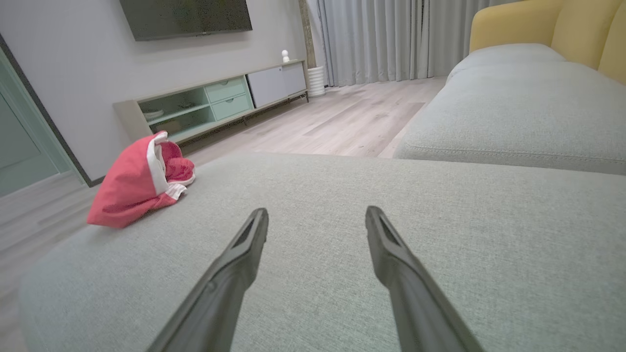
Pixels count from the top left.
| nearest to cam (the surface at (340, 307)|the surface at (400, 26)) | The surface at (340, 307). |
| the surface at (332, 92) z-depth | 3.53 m. |
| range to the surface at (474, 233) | 0.22 m. |
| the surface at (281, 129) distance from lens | 2.19 m. |
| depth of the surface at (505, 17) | 1.91 m. |
